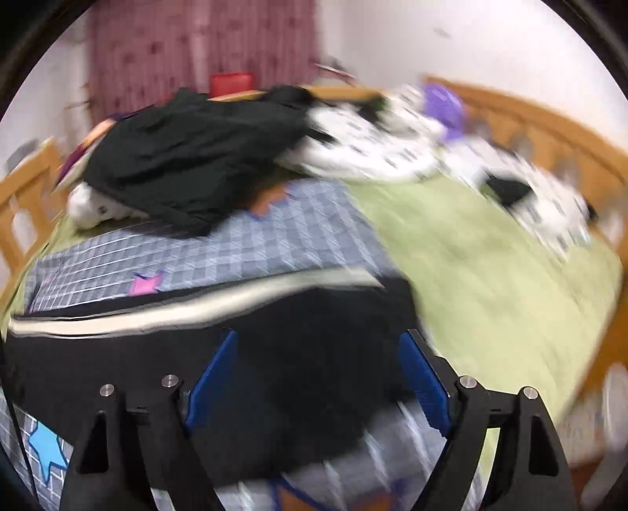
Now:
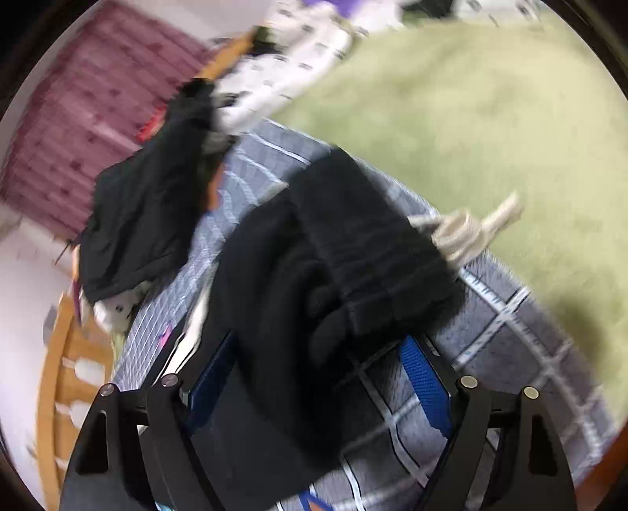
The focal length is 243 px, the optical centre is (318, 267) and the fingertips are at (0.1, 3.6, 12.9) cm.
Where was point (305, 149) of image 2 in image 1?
[375, 252]
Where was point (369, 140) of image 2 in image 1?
[415, 276]
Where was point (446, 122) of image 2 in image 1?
[462, 301]
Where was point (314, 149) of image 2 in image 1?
[383, 261]
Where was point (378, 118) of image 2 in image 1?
[427, 262]
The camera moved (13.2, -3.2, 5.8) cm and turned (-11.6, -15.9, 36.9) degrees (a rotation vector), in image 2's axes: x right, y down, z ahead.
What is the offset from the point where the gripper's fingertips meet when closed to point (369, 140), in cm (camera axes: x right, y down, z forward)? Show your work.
Match in image 1: (415, 276)
Lens distortion: large, but it mostly cancels out here
With the camera's turn undone = (415, 276) rotated by (11.6, 15.9, -36.9) degrees = (472, 129)
Disparity in x = 472 - 369 = 103 px
Pixels from centre = 472 - 318 = 154 px
Depth = (focal length * move right - pixels from centre * move ahead) / disparity = (243 * 13.2 - 154 * 5.8) / 103 = (3207.6 - 893.2) / 103 = 2314.4 / 103 = 22.5 cm
Right of the camera ≈ 5.3 cm
Down from the camera ≈ -13.3 cm
Offset = (right, down, depth) - fingertips = (5.3, -13.3, 22.5) - (0.1, 3.6, 12.9) = (5.2, -16.9, 9.6) cm
Between the fingers? no
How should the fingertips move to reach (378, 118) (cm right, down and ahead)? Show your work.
Match in image 1: (427, 262)
Lens distortion: large, but it mostly cancels out here
With the camera's turn undone = (427, 262) rotated by (11.6, 15.9, -36.9) degrees = (476, 103)
Disparity in x = 476 - 378 = 98 px
Pixels from centre = 476 - 318 = 158 px
Depth = (focal length * move right - pixels from centre * move ahead) / disparity = (243 * 13.2 - 158 * 5.8) / 98 = (3207.6 - 916.4) / 98 = 2291.2 / 98 = 23.4 cm
Right of the camera ≈ 6.9 cm
Down from the camera ≈ -17.1 cm
Offset = (right, down, depth) - fingertips = (6.9, -17.1, 23.4) - (0.1, 3.6, 12.9) = (6.8, -20.7, 10.5) cm
Between the fingers? no
